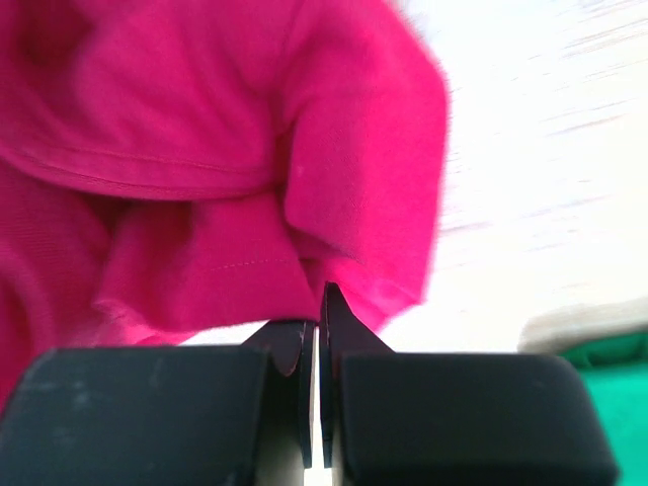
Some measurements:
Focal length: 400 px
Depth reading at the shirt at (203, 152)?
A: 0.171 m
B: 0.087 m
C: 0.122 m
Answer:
C
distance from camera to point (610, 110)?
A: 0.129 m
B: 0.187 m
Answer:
A
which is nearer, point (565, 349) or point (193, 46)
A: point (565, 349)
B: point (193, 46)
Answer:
B
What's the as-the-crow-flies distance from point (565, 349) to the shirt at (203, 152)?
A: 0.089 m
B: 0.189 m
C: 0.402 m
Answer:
B
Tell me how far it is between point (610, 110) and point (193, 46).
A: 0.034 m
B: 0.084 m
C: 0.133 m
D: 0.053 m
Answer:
C
